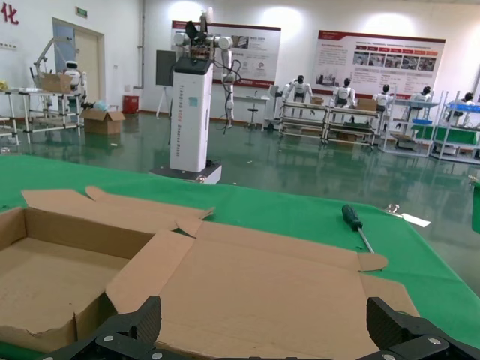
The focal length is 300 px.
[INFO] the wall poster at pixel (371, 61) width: 110.9 cm
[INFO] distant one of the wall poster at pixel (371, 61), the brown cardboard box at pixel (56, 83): the wall poster
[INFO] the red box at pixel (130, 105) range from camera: 658.1 cm
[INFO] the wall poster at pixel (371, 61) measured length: 242.9 cm
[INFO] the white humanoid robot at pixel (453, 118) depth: 531.7 cm
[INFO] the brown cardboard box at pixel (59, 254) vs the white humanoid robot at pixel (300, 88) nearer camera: the brown cardboard box
